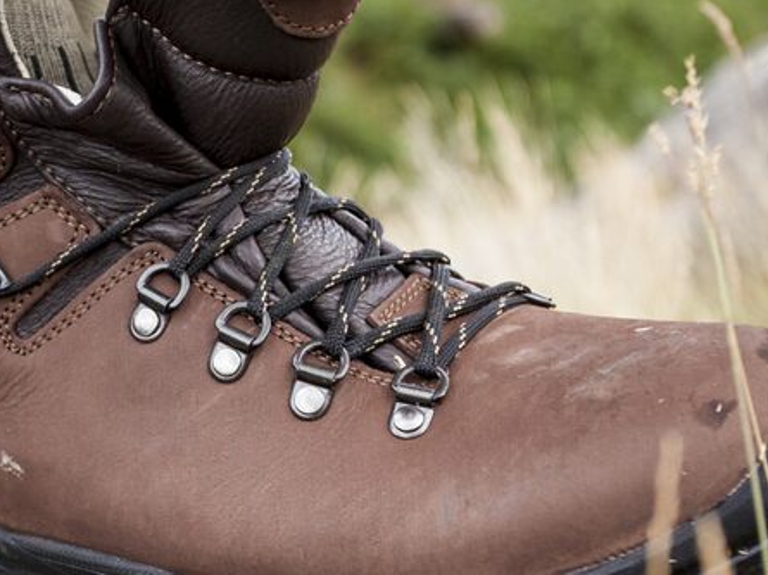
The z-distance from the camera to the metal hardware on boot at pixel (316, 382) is 640 mm.
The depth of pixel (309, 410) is 639 mm.
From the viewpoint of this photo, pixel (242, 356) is 648 mm away.
